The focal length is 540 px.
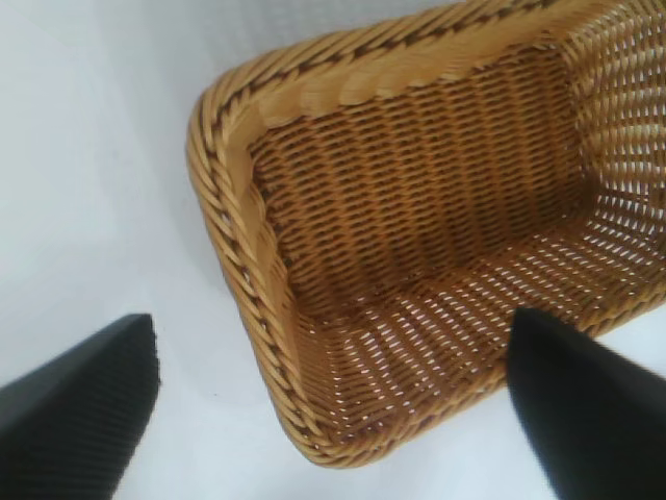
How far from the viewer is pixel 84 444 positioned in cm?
8.4

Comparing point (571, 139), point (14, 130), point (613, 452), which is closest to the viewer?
point (613, 452)

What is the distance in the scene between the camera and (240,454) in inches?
11.43

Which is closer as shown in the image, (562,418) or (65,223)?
(562,418)

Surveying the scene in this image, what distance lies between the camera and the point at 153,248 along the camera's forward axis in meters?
0.235

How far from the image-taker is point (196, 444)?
0.919 feet

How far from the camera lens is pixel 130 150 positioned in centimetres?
22.1

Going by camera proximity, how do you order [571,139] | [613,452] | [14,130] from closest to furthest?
1. [613,452]
2. [14,130]
3. [571,139]

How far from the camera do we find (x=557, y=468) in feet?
0.315

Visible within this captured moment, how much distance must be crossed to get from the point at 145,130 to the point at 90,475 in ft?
0.530

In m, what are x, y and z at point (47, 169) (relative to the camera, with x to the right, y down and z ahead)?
(-0.117, -0.027, 0.216)

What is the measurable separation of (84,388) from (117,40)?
164mm

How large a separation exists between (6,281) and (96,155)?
6.5 cm

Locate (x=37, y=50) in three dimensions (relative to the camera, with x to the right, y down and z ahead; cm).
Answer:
(-11.3, -6.9, 20.2)

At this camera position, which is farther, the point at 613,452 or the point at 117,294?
the point at 117,294

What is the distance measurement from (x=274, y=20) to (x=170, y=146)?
0.220ft

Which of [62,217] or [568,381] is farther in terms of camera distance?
[62,217]

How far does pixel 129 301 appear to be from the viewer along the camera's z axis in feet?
0.795

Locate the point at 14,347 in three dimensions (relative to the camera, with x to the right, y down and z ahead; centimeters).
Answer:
(-14.1, 4.8, 23.5)

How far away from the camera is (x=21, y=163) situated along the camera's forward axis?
213 millimetres

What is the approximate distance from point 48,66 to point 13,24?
0.057 feet

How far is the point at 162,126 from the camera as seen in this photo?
0.726ft

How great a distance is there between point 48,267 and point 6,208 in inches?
1.12
